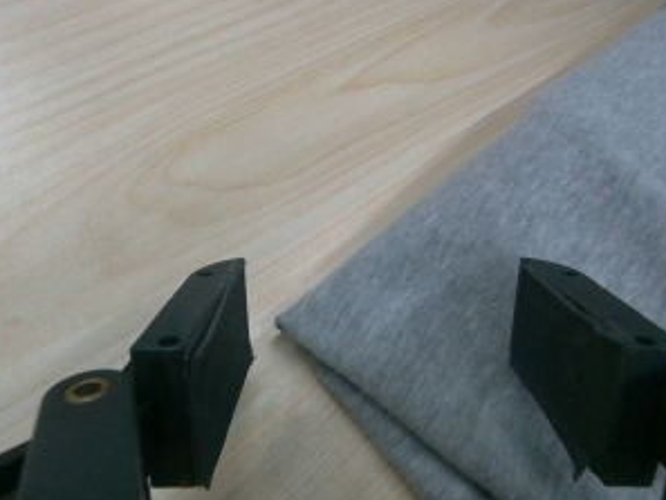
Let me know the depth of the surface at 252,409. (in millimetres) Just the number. 113
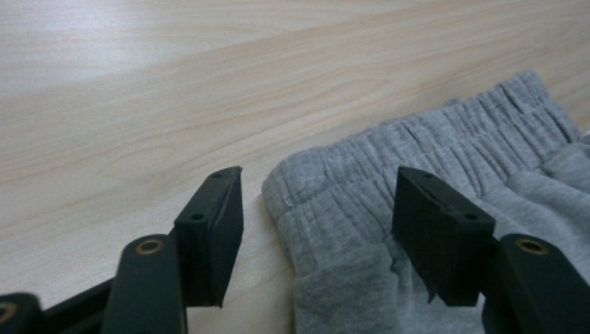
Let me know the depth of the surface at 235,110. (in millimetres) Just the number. 154
